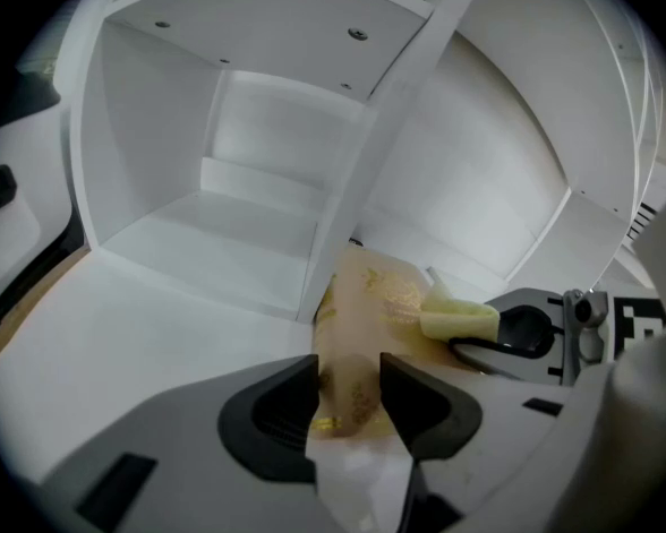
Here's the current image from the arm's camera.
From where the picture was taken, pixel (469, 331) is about 106 millimeters away.
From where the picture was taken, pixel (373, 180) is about 90 millimeters away.
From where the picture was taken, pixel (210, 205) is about 258 millimeters away.
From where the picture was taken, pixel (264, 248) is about 219 millimeters away.
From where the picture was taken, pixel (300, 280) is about 195 millimeters away.
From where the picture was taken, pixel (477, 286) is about 447 millimeters away.
